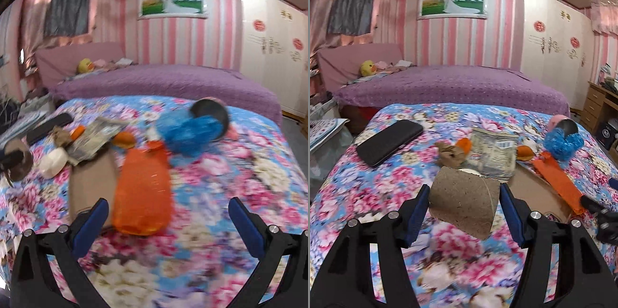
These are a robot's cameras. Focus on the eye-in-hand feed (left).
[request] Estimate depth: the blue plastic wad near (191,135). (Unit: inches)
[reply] roughly 7.6 in
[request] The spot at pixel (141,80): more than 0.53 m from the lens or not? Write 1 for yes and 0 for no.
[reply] 1
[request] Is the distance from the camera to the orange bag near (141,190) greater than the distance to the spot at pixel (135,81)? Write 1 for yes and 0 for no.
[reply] 0
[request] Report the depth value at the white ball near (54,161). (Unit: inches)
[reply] roughly 7.8 in
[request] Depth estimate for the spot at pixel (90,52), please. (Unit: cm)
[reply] roughly 170.6 cm
